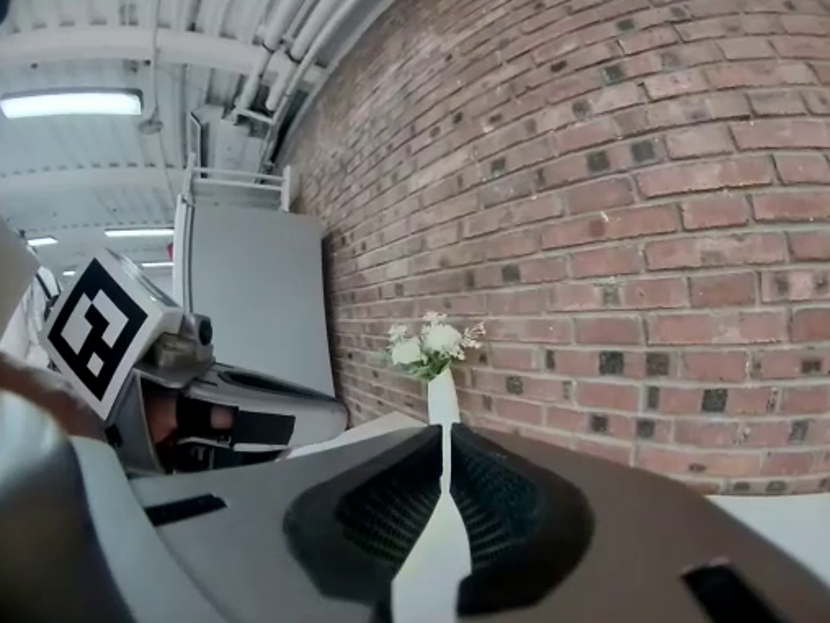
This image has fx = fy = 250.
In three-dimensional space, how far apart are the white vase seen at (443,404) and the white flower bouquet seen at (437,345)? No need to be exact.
15 centimetres.
